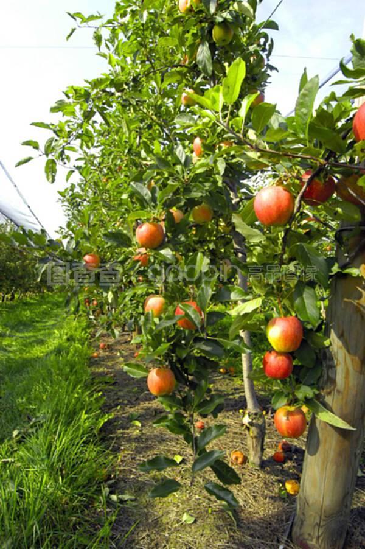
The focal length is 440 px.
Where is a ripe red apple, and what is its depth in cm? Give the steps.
Position in the image: (274, 206)
Opposite edges: (253, 206), (293, 206)
Apparent size = 293 - 253 = 40 px
Actual size ≈ 7.1 cm
Distance from the camera = focal length × actual size / apparent size = 440 × 7.1 / 40 = 78.1 cm
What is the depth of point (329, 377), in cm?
94.5
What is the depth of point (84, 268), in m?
1.15
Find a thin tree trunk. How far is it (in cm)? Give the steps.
Position in the image: (250, 392)
Opposite edges: (237, 232), (257, 465)
Apparent size = √((257 - 237)² + (465 - 232)²) = 234 px
Actual size ≈ 78.5 cm
Distance from the camera = focal length × actual size / apparent size = 440 × 78.5 / 234 = 147.6 cm
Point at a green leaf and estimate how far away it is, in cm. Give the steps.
Position in the image: (306, 106)
Opposite edges: (299, 134), (314, 76)
Apparent size = √((314 - 299)² + (134 - 76)²) = 60 px
Actual size ≈ 9.6 cm
Distance from the camera = focal length × actual size / apparent size = 440 × 9.6 / 60 = 70.4 cm
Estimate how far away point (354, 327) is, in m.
0.91
